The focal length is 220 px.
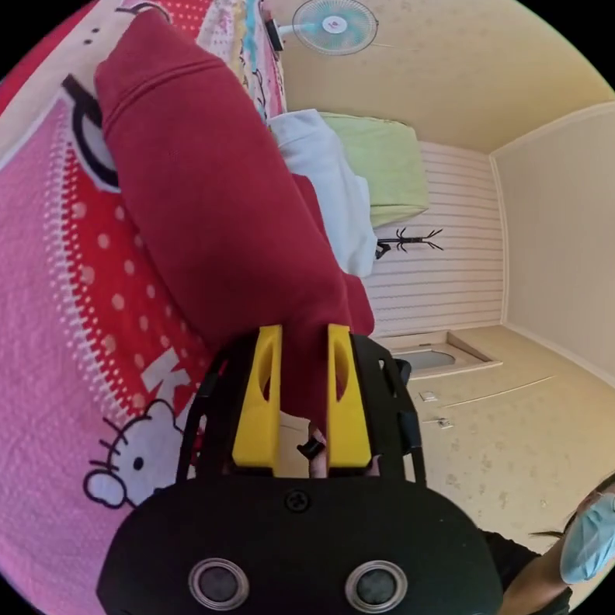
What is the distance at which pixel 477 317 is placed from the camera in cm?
215.9

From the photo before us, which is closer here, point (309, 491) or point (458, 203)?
point (309, 491)

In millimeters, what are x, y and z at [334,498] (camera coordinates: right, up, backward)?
(7, -48, -41)

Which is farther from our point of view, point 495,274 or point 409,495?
point 495,274

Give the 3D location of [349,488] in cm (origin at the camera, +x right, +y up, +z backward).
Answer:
(1.1, -4.6, -4.3)

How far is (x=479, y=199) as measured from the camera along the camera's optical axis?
1.84 meters

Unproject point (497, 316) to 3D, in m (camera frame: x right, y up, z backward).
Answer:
(2.388, -0.041, -2.141)

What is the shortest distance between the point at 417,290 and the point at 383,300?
0.39 m

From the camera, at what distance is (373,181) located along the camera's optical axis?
1.61 meters

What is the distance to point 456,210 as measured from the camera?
188.6cm

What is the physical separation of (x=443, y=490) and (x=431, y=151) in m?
2.78

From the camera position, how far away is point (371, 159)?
156.7 centimetres

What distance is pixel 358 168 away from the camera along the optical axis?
157.4cm

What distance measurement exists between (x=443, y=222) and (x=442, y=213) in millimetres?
90

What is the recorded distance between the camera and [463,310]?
214.7 cm

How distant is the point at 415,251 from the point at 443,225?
0.43 metres

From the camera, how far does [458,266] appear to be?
202.8 cm

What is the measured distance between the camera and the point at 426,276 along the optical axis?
2080 millimetres

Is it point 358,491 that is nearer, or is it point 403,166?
point 358,491

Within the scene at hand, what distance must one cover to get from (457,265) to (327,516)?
8.564 ft

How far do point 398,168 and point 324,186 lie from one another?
174.6cm
